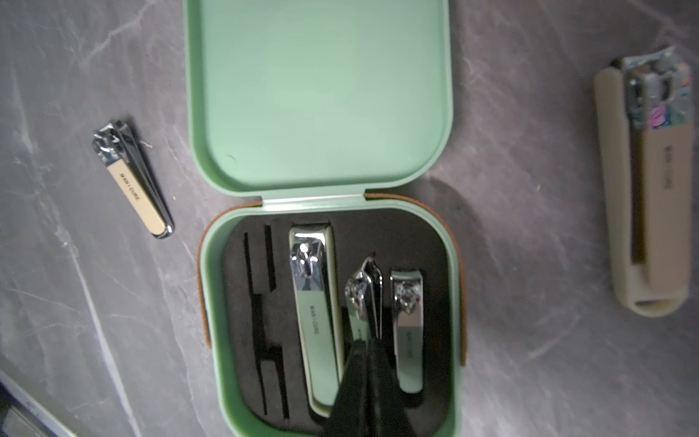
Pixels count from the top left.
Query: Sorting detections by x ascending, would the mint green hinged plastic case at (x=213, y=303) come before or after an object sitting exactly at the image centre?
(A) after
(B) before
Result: B
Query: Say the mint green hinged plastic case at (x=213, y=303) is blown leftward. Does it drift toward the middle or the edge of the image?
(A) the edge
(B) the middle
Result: A
